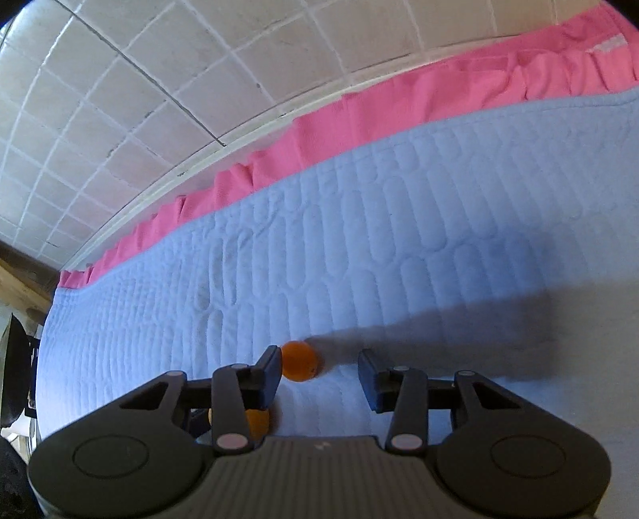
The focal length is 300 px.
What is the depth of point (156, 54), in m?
0.173
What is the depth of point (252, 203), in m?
0.252
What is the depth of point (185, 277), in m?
0.265
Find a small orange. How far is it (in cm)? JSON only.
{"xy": [300, 363], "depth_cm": 16.8}
